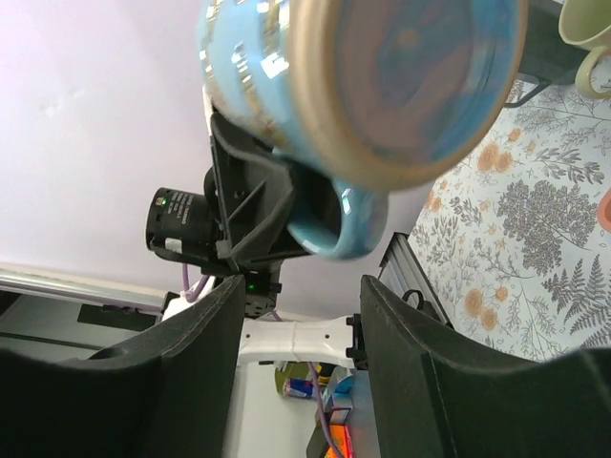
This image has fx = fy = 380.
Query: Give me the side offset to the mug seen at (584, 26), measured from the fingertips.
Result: right: 25.8 cm
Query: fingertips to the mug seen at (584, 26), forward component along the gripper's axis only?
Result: ~28.8 cm
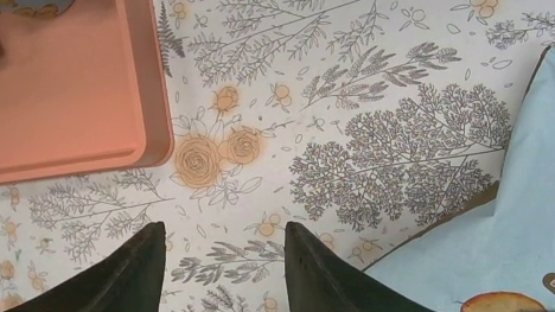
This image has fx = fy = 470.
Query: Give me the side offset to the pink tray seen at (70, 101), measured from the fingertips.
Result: left: 13.5 cm
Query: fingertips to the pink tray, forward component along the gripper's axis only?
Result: ~22.1 cm
